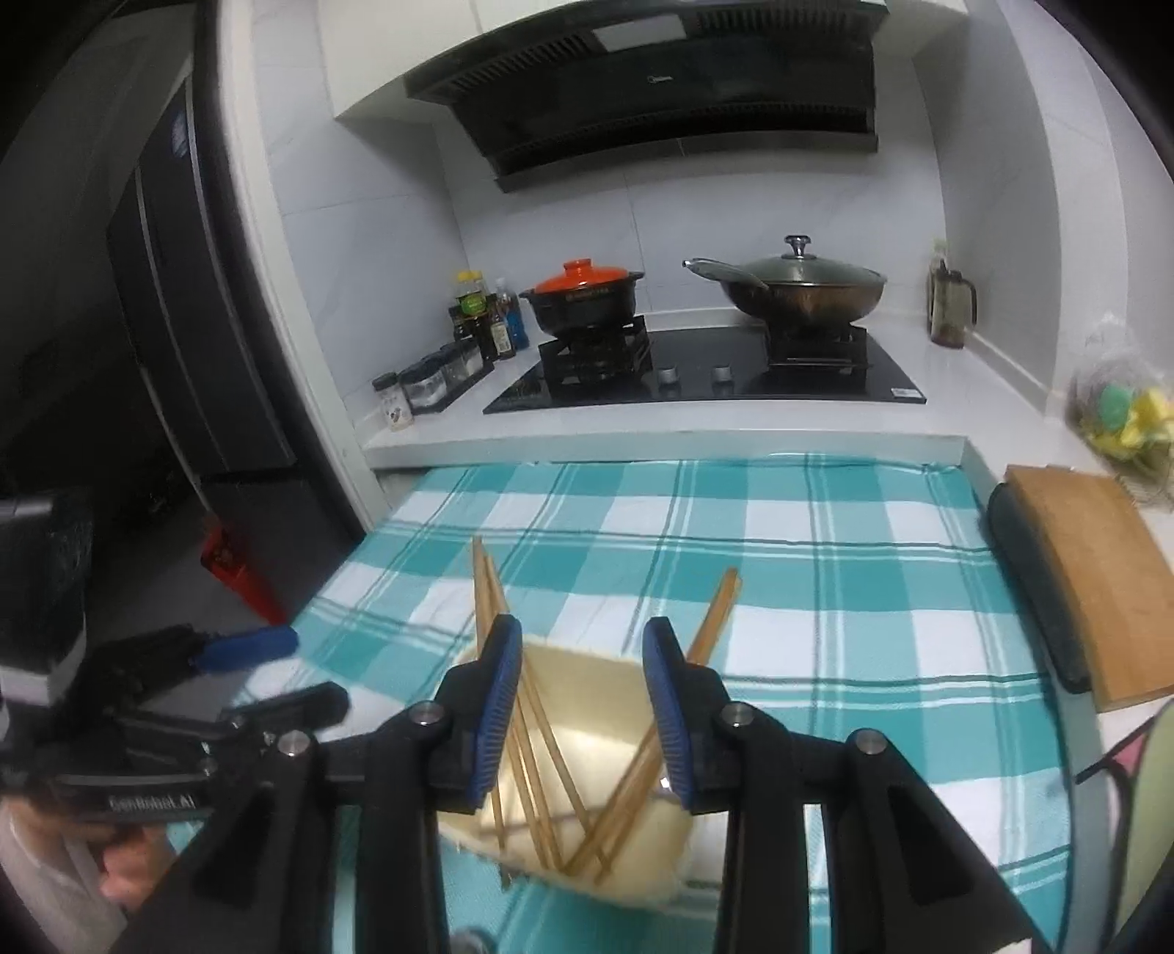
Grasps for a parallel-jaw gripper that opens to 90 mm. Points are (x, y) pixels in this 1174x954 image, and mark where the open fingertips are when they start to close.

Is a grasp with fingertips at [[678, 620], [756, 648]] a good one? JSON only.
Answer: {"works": true}

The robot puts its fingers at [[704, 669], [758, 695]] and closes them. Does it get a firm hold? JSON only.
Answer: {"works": false, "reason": "misses"}

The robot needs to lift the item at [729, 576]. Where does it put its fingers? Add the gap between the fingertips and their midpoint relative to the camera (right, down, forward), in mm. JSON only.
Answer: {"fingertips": [[699, 615], [748, 638]], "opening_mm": 32, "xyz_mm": [77, 64, 227]}

